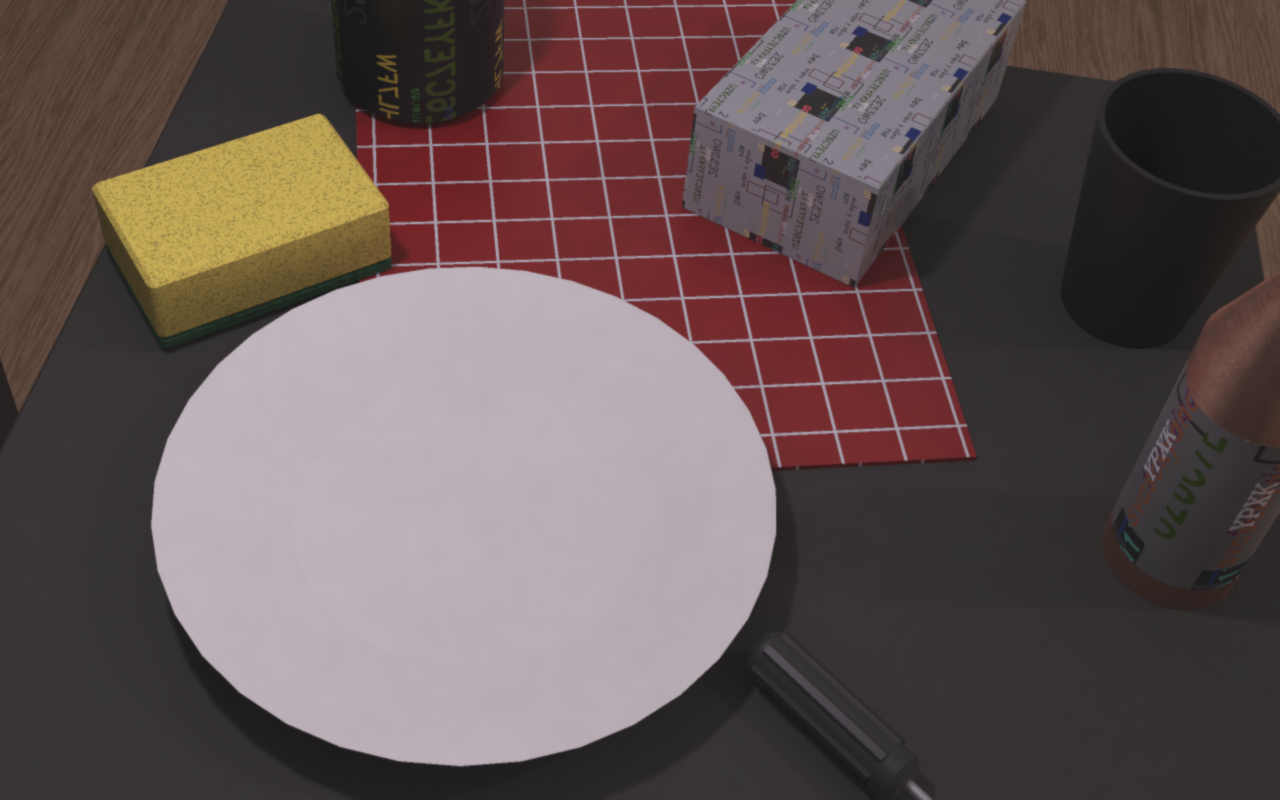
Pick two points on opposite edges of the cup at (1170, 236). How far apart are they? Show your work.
Real span ≈ 12.6 cm
Opposite edges: (1147, 348), (1204, 73)
Span in the image = √((1204 - 1147)² + (348 - 73)²) = 281 px
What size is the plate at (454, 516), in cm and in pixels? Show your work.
Real span ≈ 24.2 cm
Opposite edges: (152, 516), (775, 516)
Span in the image = 775 - 152 = 623 px
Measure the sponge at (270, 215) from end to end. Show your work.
Real span ≈ 11.7 cm
Opposite edges: (118, 270), (371, 180)
Span in the image = √((371 - 118)² + (270 - 180)²) = 269 px
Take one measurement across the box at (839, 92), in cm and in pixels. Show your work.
Real span ≈ 11.2 cm
Opposite edges: (763, 35), (942, 170)
Span in the image = √((942 - 763)² + (170 - 35)²) = 224 px
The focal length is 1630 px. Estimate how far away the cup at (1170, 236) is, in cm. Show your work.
Distance = focal length × real span / span in the image = 1630 × 12.6 / 281 = 73.1 cm
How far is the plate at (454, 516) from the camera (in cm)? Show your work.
Distance = focal length × real span / span in the image = 1630 × 24.2 / 623 = 63.3 cm
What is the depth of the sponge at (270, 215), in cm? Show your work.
Distance = focal length × real span / span in the image = 1630 × 11.7 / 269 = 70.9 cm
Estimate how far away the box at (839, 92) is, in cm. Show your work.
Distance = focal length × real span / span in the image = 1630 × 11.2 / 224 = 81.5 cm
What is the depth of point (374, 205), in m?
0.722
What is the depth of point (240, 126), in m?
0.814
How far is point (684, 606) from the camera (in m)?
0.629
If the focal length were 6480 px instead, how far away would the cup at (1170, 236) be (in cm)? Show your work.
Distance = focal length × real span / span in the image = 6480 × 12.6 / 281 = 290.6 cm
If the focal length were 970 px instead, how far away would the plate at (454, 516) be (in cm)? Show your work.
Distance = focal length × real span / span in the image = 970 × 24.2 / 623 = 37.7 cm
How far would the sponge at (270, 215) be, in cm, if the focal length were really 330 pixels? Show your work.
Distance = focal length × real span / span in the image = 330 × 11.7 / 269 = 14.4 cm
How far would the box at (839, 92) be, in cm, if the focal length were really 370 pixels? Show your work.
Distance = focal length × real span / span in the image = 370 × 11.2 / 224 = 18.5 cm
